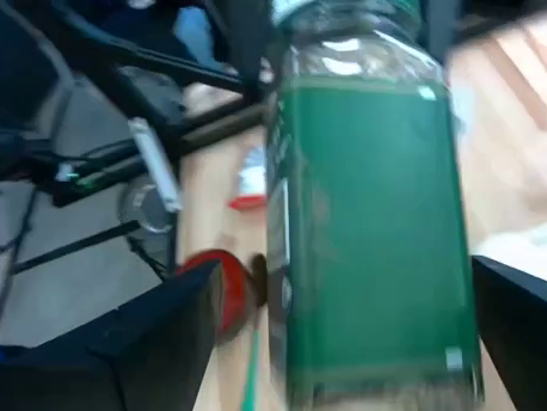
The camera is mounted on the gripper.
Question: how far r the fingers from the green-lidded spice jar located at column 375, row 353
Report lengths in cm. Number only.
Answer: 3.6

